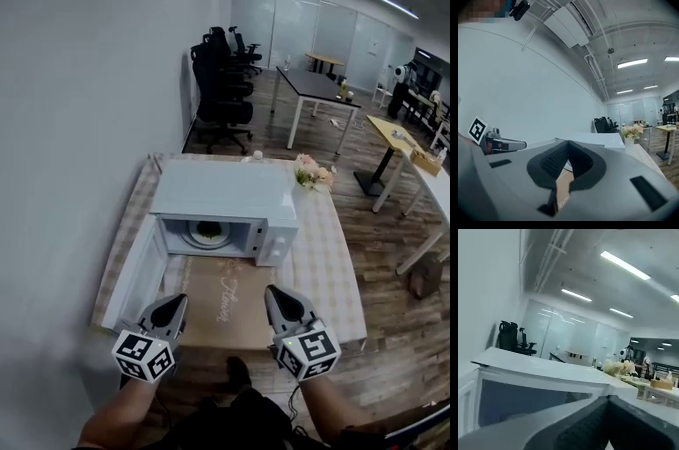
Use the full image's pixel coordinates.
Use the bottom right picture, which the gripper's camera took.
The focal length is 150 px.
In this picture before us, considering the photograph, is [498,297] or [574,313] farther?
[574,313]

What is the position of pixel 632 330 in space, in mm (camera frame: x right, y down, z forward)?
(2389, -320, 5298)

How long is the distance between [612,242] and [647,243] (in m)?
0.84

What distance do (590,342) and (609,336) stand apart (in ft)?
2.47

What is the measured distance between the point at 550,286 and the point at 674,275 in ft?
14.49

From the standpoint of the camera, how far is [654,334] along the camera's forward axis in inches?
197.63

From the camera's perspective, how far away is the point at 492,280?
54.15 inches

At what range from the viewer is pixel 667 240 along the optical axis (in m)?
2.27

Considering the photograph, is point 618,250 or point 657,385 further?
point 618,250

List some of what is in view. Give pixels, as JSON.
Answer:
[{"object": "microwave", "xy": [543, 392]}]

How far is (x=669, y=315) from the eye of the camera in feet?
16.30

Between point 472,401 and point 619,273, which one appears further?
point 619,273

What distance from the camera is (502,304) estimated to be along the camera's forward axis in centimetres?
234.7

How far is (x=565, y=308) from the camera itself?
5.69 meters

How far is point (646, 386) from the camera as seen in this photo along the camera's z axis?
178.2cm

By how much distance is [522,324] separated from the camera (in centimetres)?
577.5

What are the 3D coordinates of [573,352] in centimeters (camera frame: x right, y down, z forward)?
(17.5, 48.1, 559.3)

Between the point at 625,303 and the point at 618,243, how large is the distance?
2.81 metres
